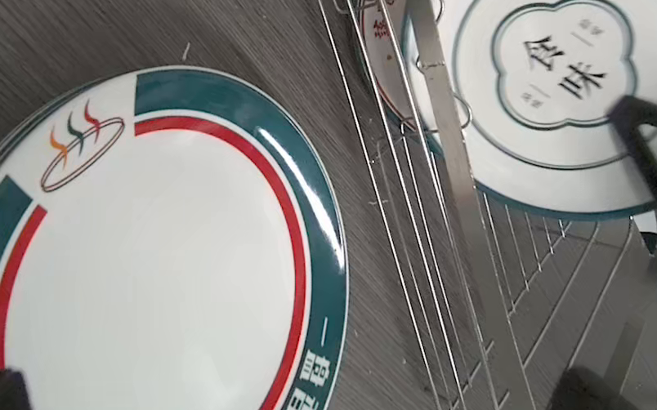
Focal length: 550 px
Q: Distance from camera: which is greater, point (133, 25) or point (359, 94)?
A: Point (359, 94).
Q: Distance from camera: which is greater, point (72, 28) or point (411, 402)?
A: Point (411, 402).
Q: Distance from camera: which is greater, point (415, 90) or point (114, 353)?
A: Point (415, 90).
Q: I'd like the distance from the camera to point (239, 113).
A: 270 mm.
